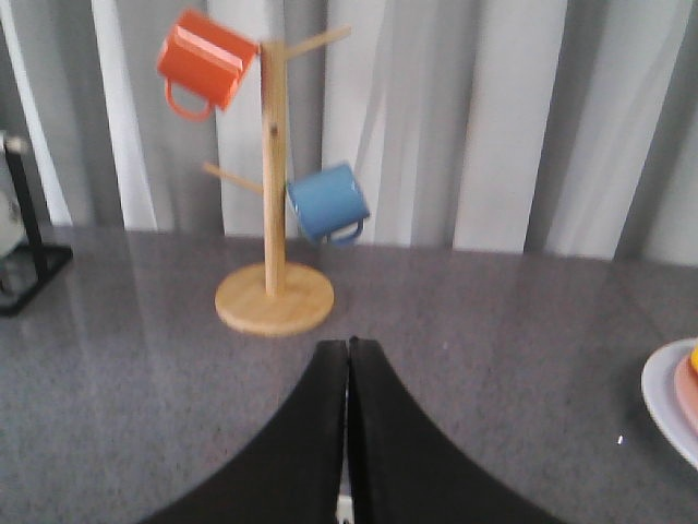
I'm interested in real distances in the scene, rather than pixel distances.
dist pixel 639,151 to pixel 446,156? Looks like 23.0 cm.
Which object, pixel 639,151 or pixel 176,444, has more distance to the camera? Pixel 639,151 is more distant.
Is pixel 220,301 nearer to the point the photo was taken from than pixel 449,490? Reply YES or NO. NO
Depth of pixel 446,156 from the viewer? 69.4 cm or so.
which is deeper pixel 496,297 or pixel 38,320 Pixel 496,297 is the farther one.
